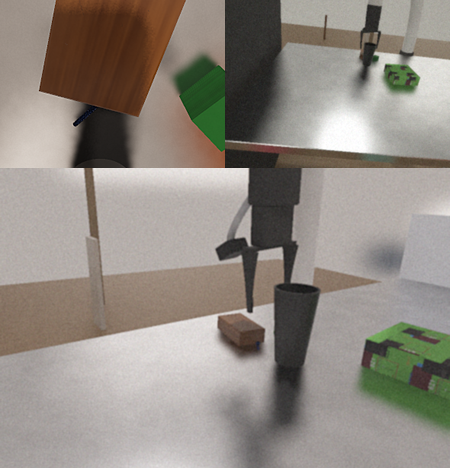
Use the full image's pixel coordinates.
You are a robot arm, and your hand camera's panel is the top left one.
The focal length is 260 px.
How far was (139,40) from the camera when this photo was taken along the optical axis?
0.113m

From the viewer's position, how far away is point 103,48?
115 mm

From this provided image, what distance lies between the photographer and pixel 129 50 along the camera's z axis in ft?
0.377

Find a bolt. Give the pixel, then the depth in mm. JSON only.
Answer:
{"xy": [85, 115], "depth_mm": 152}

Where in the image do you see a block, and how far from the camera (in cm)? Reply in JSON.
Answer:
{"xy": [221, 109], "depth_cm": 12.4}

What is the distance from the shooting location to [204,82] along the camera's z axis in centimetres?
14.2

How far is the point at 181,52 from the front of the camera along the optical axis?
0.142 metres
